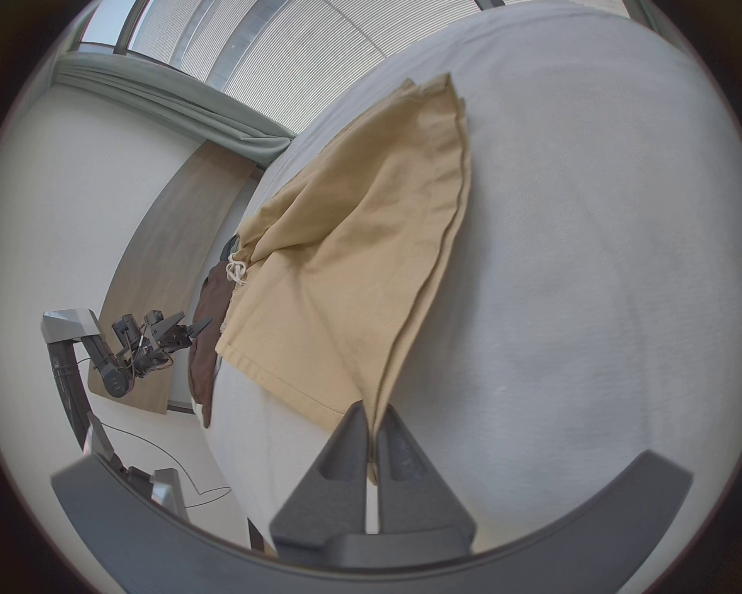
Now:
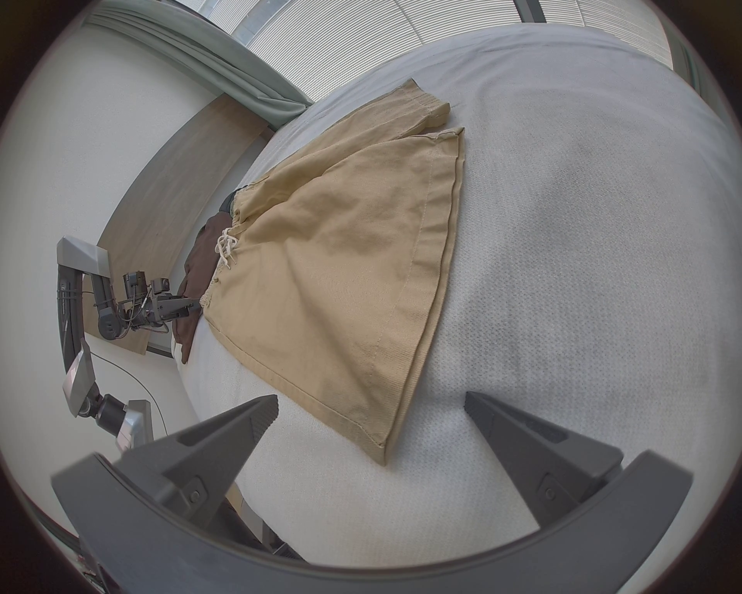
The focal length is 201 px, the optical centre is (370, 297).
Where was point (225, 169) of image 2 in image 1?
[221, 215]
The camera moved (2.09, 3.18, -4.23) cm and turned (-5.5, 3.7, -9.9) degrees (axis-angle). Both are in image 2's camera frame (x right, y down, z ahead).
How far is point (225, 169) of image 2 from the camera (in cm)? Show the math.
Match in image 1: (221, 215)
Lens distortion: too large to triangulate
Depth by eye ≈ 83.4 cm
